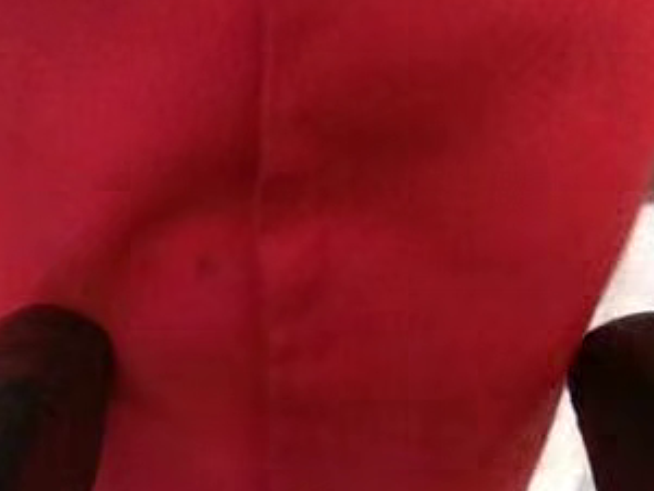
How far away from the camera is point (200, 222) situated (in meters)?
0.08

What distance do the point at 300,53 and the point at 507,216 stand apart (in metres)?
0.03

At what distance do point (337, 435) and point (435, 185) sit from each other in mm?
30

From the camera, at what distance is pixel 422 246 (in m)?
0.08

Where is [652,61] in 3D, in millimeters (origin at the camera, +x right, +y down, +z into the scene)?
(28, -16, 78)

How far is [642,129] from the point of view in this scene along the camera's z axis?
82mm

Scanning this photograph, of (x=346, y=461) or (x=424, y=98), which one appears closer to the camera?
(x=424, y=98)

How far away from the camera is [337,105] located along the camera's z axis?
0.08m

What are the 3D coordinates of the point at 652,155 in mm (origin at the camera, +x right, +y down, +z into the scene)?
(31, -8, 86)

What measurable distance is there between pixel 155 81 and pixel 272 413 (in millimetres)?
36

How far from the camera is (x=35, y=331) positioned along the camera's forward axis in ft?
0.26

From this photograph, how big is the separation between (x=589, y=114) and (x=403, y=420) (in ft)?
0.12

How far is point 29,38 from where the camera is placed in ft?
0.26

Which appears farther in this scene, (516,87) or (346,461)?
(346,461)

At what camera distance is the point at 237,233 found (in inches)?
3.26

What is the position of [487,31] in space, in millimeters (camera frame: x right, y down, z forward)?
(13, -17, 73)

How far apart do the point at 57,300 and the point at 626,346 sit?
2.25 inches

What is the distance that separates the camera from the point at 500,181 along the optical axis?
0.08m

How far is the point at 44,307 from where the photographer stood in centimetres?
8.5

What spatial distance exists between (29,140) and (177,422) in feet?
0.11
